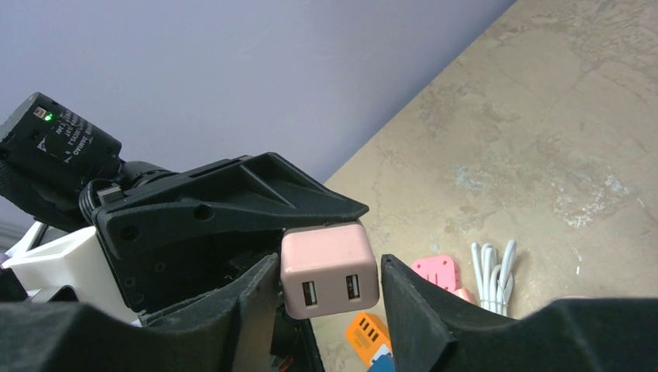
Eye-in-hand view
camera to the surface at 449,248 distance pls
The estimated depth of the surface at 449,248 from the camera is 48.7 centimetres.
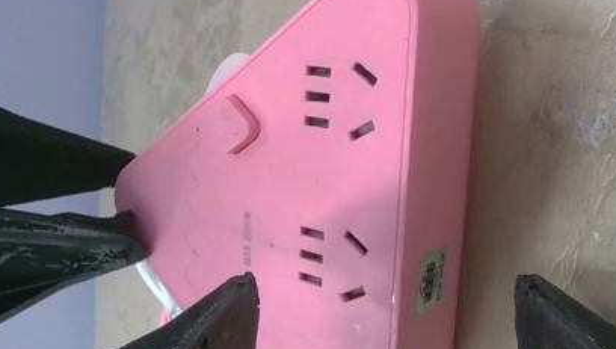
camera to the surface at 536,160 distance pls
The estimated depth of the surface at 536,160 from the camera is 16.1 centimetres.
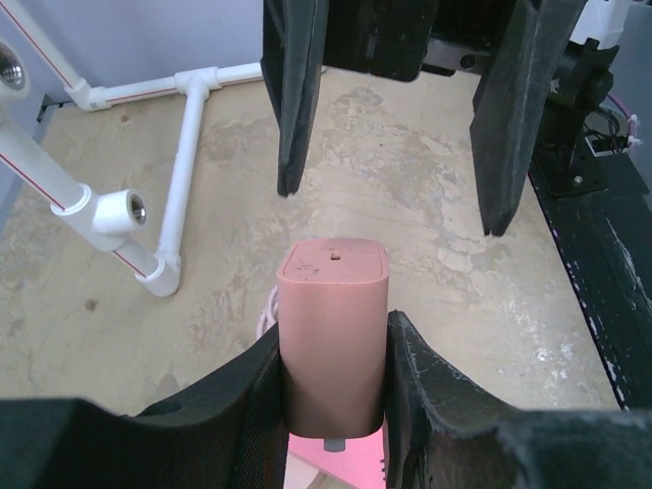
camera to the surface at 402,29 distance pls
The estimated depth of the surface at 402,29 from the camera is 15.7 centimetres.
